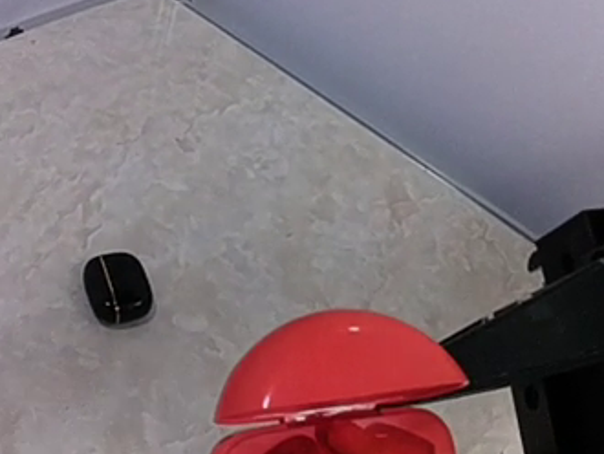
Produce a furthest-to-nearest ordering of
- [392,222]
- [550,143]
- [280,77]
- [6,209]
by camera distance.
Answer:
[280,77] → [550,143] → [392,222] → [6,209]

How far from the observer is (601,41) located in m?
0.559

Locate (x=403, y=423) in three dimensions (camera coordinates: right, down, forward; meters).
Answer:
(0.019, 0.038, 0.119)

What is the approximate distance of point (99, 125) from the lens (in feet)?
1.854

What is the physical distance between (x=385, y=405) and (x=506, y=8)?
22.83 inches

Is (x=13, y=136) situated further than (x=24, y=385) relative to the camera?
Yes

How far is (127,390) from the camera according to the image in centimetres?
40.5

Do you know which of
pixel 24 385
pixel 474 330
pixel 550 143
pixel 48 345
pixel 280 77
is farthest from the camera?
pixel 280 77

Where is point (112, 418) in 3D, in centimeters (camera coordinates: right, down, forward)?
(-12.2, 12.0, 38.9)

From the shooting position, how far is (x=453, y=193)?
63.9cm

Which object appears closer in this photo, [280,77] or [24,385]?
[24,385]

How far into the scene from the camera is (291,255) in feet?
1.720

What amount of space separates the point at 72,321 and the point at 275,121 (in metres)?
0.303

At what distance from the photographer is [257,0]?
2.569 ft

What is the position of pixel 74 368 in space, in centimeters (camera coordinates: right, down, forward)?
(-15.2, 9.3, 40.4)

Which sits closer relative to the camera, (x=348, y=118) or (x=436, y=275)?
(x=436, y=275)

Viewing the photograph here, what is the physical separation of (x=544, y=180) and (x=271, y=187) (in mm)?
305

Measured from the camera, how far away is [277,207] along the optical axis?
0.559 metres

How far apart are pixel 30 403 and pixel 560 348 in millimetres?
351

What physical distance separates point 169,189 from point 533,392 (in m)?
0.416

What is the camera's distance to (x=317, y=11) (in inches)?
29.09

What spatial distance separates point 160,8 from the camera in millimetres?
727

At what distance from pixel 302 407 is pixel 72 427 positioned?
32.5 centimetres
